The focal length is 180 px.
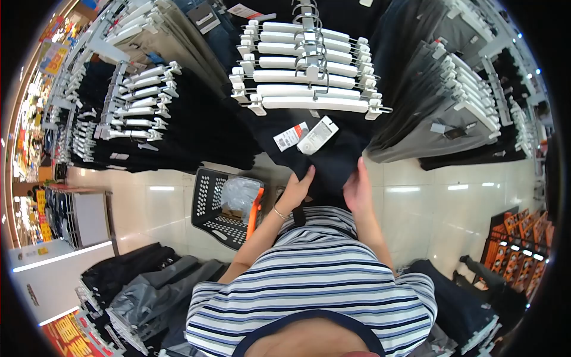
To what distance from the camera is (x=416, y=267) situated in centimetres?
125.1

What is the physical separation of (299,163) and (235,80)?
0.217m

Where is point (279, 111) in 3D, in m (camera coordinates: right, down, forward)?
(-0.004, -0.148, 0.386)

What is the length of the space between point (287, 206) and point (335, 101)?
0.240m

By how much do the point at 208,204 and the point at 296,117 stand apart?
3.345 ft

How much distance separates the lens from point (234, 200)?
4.601 ft

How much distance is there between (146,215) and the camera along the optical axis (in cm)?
180.1

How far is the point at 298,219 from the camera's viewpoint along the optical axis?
0.471m

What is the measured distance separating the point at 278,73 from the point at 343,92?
0.420ft

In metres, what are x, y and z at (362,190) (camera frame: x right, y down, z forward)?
(0.172, 0.026, 0.363)

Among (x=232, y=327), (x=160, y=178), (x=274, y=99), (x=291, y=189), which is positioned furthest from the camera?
(x=160, y=178)

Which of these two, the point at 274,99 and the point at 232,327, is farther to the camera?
the point at 274,99

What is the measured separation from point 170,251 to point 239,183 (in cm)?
123.7

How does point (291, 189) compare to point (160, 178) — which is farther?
point (160, 178)

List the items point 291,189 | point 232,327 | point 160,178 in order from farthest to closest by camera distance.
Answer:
point 160,178 → point 291,189 → point 232,327

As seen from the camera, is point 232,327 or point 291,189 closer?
point 232,327

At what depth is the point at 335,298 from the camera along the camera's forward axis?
187 millimetres

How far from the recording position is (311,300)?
0.192 metres

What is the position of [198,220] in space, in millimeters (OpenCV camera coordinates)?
(-532, 271, 1081)

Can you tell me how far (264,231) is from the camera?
16.28 inches

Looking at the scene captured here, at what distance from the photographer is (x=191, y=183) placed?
161.0 cm

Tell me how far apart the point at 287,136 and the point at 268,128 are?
2.20 inches

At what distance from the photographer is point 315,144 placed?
428mm
